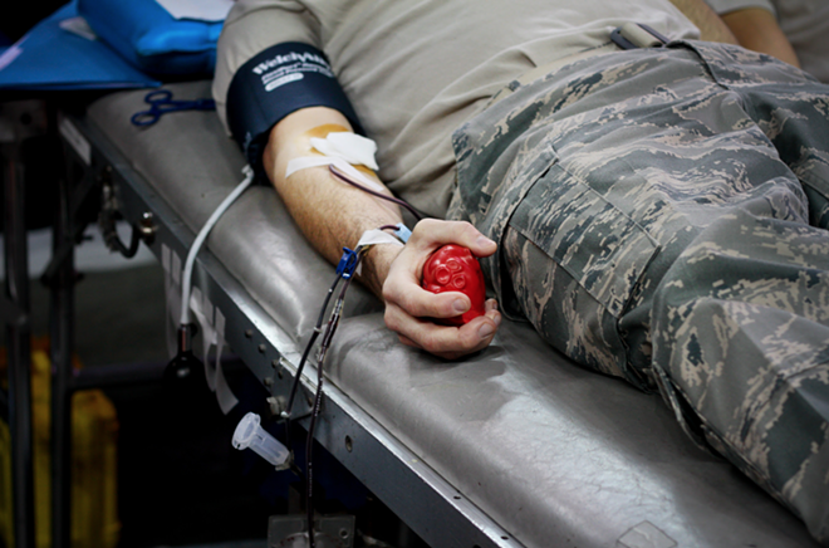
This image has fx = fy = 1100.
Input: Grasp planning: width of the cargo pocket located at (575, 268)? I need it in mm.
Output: 196 mm
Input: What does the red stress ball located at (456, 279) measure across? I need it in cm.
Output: 5.5 cm
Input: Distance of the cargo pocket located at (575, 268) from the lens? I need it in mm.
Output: 1008 mm
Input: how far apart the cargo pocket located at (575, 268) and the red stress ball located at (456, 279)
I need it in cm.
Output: 11.1 cm
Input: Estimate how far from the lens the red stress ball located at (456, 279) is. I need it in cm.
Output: 102.9 cm
